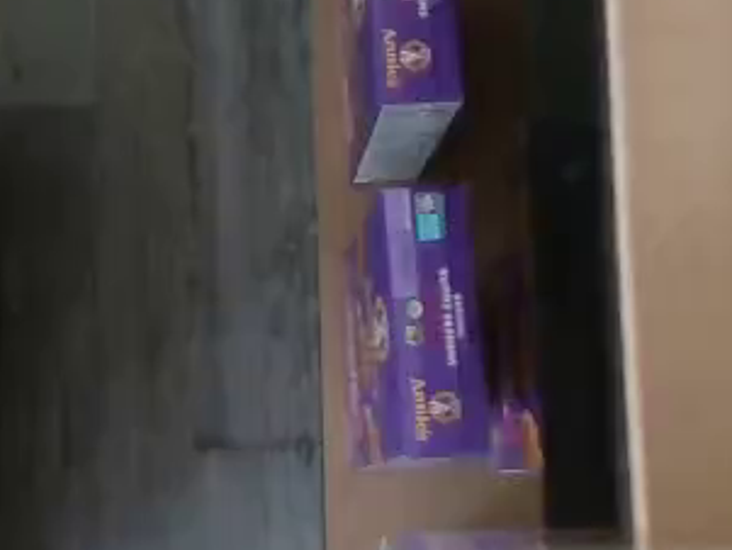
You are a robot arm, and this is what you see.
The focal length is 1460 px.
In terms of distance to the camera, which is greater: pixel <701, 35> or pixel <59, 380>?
pixel <59, 380>
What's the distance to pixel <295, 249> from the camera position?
1050 millimeters
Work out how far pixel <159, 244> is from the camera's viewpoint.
1038 millimeters
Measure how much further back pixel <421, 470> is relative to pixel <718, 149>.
660 millimeters
